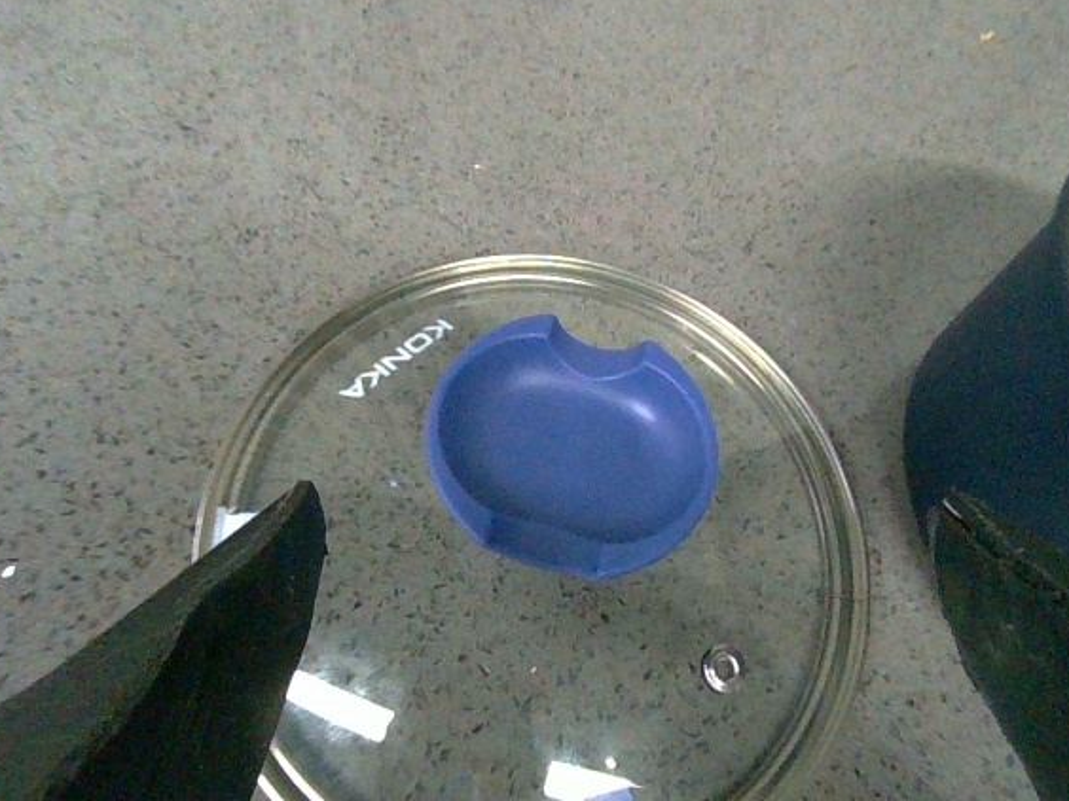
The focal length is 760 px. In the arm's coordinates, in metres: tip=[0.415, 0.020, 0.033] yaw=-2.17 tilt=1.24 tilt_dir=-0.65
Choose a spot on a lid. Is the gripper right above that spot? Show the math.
Lid: at (465, 673)
Spot straight below the gripper: (520, 712)
Offset right in the picture ≈ -0.013 m
Offset up in the picture ≈ 0.008 m
Picture right, in the arm's axes = (cos(yaw), sin(yaw)) = (cos(-2.17), sin(-2.17)) = (-0.564, -0.826)
Picture up, in the arm's axes = (-sin(yaw), cos(yaw)) = (0.826, -0.564)
Move = offset right × picture right + offset up × picture up = -0.013 × (-0.564, -0.826) + 0.008 × (0.826, -0.564) = (0.014, 0.006) m
Target = tip + move = (0.415, 0.020) + (0.014, 0.006) = (0.429, 0.026) m
Length of the move = √(0.014² + 0.006²) = 0.015 m
Lined up (within 0.02 m)? 0.015 < 0.02, so yes
